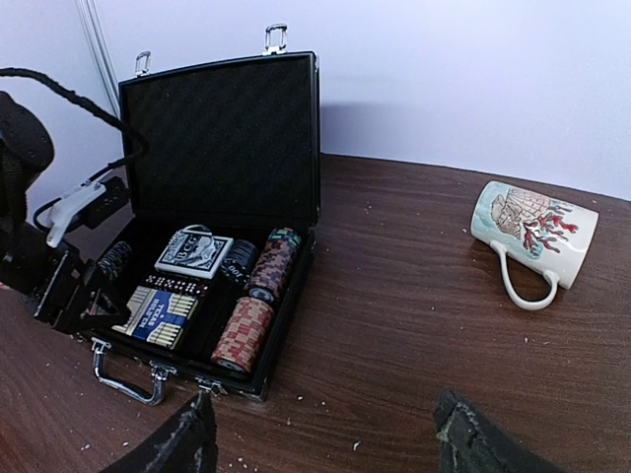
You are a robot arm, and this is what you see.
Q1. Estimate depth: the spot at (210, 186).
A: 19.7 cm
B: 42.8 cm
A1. B

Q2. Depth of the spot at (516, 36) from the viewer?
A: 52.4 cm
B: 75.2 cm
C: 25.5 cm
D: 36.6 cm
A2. D

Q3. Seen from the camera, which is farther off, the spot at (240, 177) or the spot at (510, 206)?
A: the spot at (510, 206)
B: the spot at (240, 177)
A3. B

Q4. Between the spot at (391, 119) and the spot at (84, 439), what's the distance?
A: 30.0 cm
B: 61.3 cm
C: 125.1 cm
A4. B

